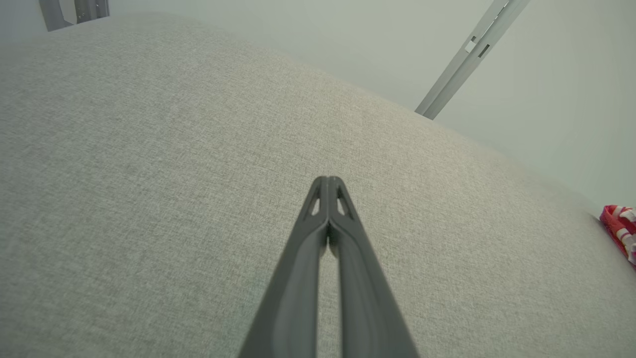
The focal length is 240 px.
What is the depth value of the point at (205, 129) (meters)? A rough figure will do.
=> 0.21 m
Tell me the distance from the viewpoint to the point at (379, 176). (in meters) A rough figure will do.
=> 0.25 m
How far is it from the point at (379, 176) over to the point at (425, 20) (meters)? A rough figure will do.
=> 0.56 m
